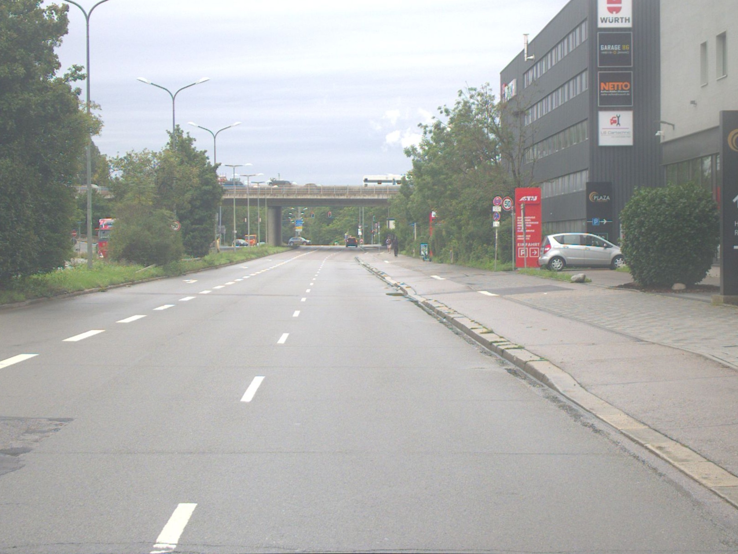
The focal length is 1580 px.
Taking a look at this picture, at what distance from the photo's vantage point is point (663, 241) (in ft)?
128

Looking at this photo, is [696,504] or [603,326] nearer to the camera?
[696,504]

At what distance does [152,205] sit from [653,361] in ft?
178

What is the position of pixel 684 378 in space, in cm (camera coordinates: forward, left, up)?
(1623, -323, -103)

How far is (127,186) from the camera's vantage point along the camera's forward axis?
246 ft

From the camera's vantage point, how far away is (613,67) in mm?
68678

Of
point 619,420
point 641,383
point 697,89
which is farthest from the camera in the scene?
point 697,89

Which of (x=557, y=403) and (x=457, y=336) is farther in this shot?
(x=457, y=336)

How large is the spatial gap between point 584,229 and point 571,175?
48.2ft

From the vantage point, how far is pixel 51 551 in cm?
786

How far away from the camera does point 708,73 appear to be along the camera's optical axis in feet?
182

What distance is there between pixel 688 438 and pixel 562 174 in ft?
202

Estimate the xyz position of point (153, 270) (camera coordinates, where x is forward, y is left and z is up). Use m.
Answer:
(59.90, 8.18, 0.24)

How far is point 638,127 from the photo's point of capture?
6871 cm

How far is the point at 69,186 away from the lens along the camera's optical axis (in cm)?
4035

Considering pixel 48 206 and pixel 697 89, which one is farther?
pixel 697 89

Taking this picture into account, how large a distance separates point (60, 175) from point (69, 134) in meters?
1.06

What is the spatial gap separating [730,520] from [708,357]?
30.6 ft

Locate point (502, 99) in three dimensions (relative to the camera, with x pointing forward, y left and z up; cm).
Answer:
(7342, -618, 815)

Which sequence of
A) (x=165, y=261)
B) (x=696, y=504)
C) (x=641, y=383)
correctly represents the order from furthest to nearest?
1. (x=165, y=261)
2. (x=641, y=383)
3. (x=696, y=504)

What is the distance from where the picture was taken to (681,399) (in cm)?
1448

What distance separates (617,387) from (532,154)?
60.2m

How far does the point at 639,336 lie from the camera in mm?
22158
